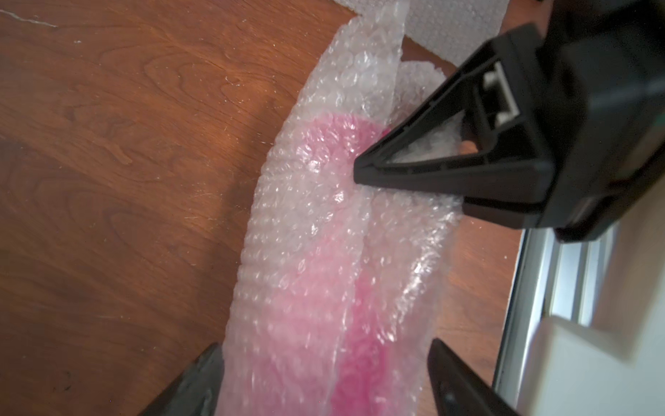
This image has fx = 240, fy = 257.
> Pixel (304, 185) and pixel (165, 69): which one is nearer to the camera?
pixel (304, 185)
> What's the range from the camera to pixel (298, 244) in centimetres? Digits only.
12.7
> For pixel (151, 258) and the pink goblet @ (316, 250), how much farther from the camera is the first in centimetres? Digits only.
6.2
> What is the distance between the camera and pixel (76, 269) in centimetres? Digits only.
17.8
> For this image, determine the depth of pixel (96, 183). Measure in centimetres. Digits only.
19.6
> If I'm looking through this camera, how far away is pixel (597, 285) in centimetres? Digits only.
24.4
> How far is pixel (96, 183) away from the pink goblet @ (316, 250) in centimetres? Digits only.
20.3
